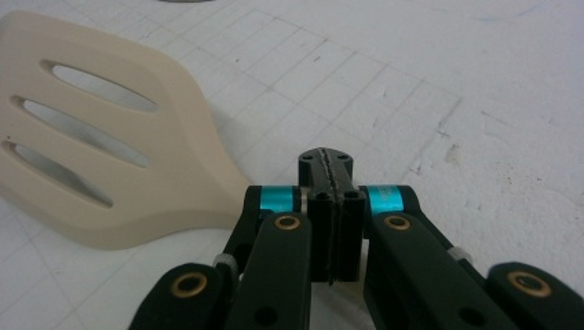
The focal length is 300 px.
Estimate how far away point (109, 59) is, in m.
0.098
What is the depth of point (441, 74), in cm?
14.9
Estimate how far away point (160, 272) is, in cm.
10.7
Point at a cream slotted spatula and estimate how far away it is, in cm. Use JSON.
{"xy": [130, 201], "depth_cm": 11.2}
